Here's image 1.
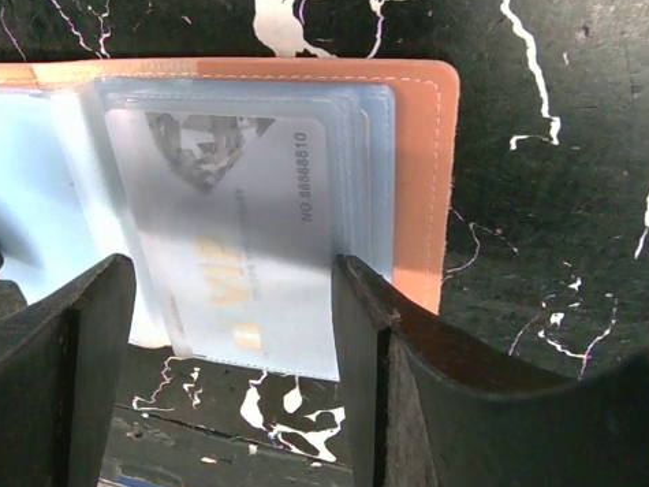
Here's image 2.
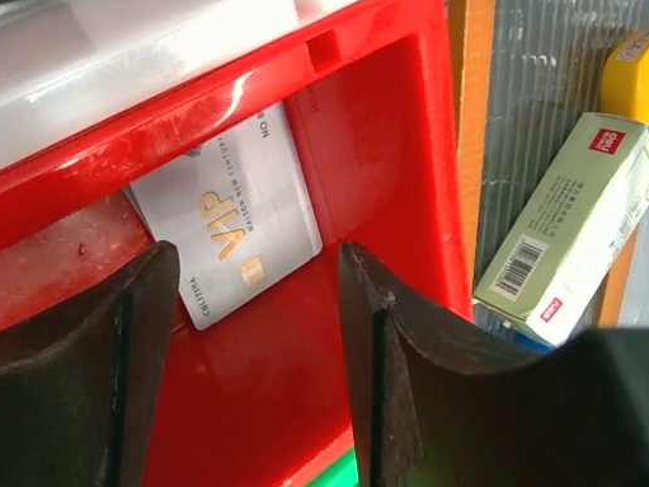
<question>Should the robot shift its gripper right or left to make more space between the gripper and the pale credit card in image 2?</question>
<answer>right</answer>
